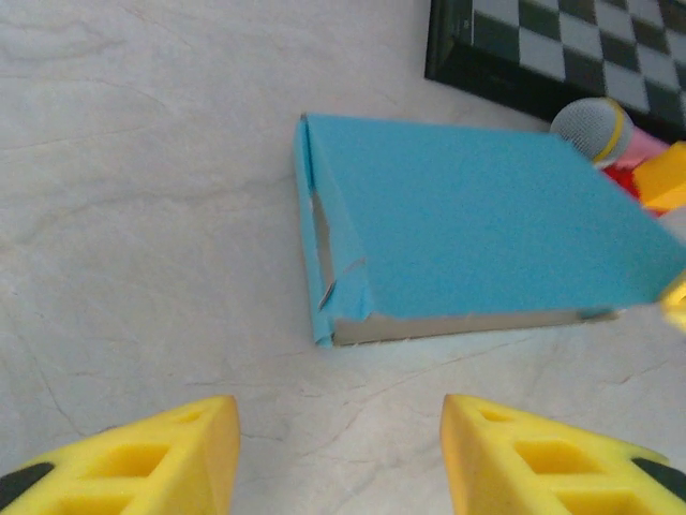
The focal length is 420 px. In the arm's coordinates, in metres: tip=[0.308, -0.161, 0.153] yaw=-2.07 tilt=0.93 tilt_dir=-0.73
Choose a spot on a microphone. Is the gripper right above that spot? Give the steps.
Microphone: at (598, 128)
Going straight down, the gripper lands at: (258, 439)
Offset right in the image ≈ 0.220 m
Offset up in the image ≈ 0.205 m
Image right, in the arm's axes = (cos(yaw), sin(yaw)) = (cos(-2.07), sin(-2.07)) = (-0.479, -0.878)
Image up, in the arm's axes = (-sin(yaw), cos(yaw)) = (0.878, -0.479)
Move = offset right * image right + offset up * image up = 0.220 * (-0.479, -0.878) + 0.205 * (0.878, -0.479) = (0.075, -0.291) m
New position = tip + move = (0.308, -0.161) + (0.075, -0.291) = (0.383, -0.452) m
Distance to move = sqrt(0.075^2 + (-0.291)^2) = 0.301 m
Lined up (within 0.02 m)? 0.301 >= 0.02, so no
